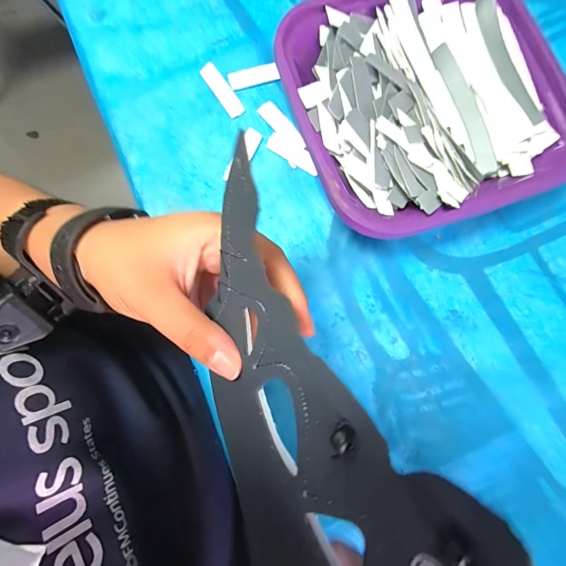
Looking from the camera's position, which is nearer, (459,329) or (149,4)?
(459,329)

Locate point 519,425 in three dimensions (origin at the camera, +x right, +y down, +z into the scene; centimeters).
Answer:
(15.6, 9.4, 21.9)

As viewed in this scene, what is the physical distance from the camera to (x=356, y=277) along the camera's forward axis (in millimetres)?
242

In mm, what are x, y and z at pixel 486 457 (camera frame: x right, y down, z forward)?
(132, 113, 217)

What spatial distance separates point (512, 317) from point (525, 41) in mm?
202

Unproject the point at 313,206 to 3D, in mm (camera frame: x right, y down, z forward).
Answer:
(23, -58, 257)

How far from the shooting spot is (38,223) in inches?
8.33

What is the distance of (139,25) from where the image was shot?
0.289 meters

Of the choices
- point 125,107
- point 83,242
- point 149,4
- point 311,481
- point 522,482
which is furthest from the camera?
point 149,4

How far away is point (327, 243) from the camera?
0.823ft

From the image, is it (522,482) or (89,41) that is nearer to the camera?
(522,482)

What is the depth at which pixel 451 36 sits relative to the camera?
0.854ft

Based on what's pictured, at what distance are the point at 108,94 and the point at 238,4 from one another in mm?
139

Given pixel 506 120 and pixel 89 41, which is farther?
pixel 89 41

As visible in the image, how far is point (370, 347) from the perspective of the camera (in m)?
0.233

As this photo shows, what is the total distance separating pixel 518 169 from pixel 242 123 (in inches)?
8.16

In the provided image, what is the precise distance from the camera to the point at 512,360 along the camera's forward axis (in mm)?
229

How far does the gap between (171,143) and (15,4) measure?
1526 mm

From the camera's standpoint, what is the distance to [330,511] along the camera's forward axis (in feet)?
0.417

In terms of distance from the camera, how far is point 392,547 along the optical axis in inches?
4.22

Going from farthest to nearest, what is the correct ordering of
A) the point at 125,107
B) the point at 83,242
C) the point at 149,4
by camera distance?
the point at 149,4
the point at 125,107
the point at 83,242

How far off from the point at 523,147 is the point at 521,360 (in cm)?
14.9

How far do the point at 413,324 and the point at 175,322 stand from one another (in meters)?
0.160
